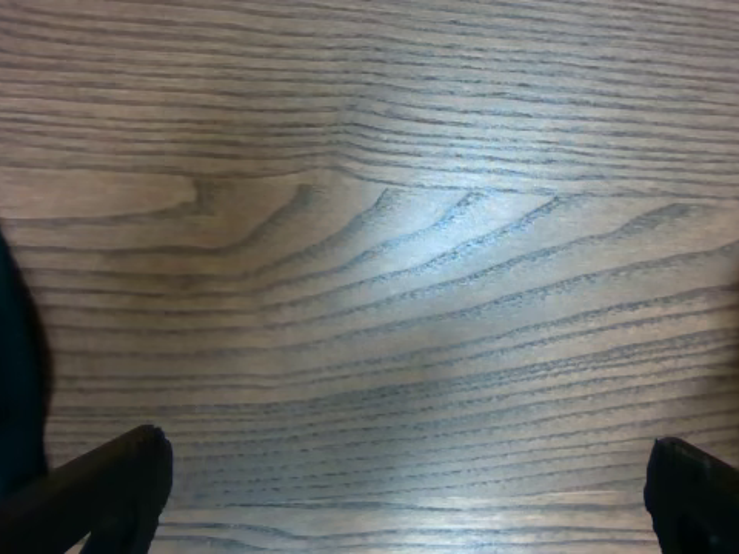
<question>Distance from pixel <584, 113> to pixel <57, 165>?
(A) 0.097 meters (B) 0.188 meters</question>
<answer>B</answer>
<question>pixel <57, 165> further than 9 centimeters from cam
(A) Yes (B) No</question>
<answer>A</answer>
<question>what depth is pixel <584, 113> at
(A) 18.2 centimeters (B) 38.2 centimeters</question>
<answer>A</answer>
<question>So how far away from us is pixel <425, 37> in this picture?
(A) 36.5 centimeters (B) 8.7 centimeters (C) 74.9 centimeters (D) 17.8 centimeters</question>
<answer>D</answer>
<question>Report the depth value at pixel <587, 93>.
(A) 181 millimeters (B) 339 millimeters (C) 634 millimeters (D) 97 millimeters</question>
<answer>A</answer>
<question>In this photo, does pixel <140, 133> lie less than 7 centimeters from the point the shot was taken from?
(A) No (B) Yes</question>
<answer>A</answer>
